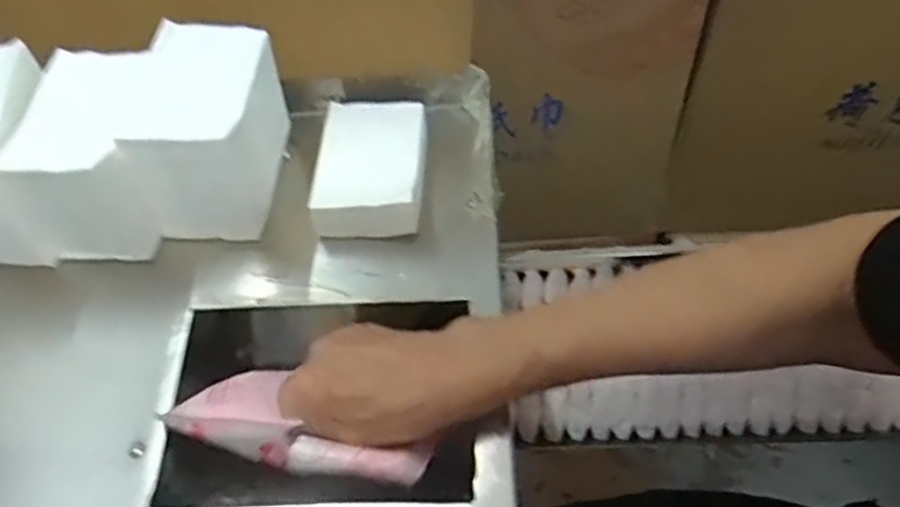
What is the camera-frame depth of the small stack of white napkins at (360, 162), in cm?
46.8
